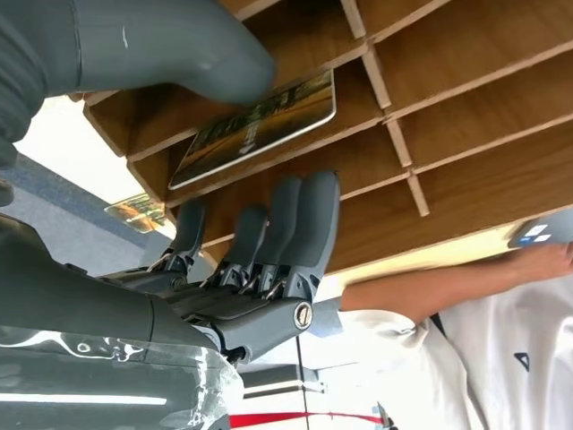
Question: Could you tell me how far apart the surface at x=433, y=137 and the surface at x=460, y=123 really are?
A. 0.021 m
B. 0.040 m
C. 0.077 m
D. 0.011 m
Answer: D

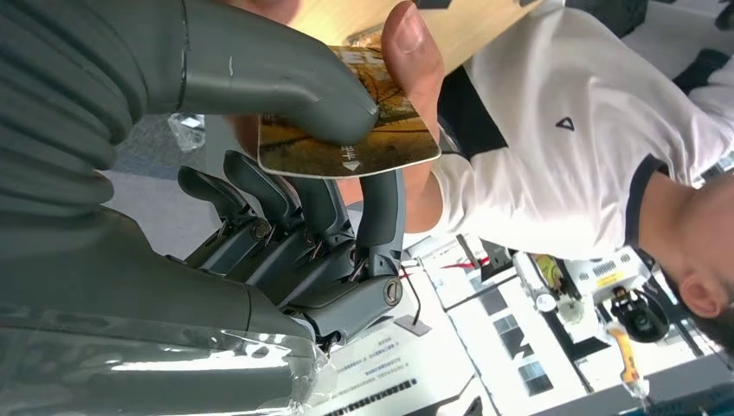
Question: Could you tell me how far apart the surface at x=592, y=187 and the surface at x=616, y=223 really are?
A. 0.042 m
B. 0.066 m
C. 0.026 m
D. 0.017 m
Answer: B

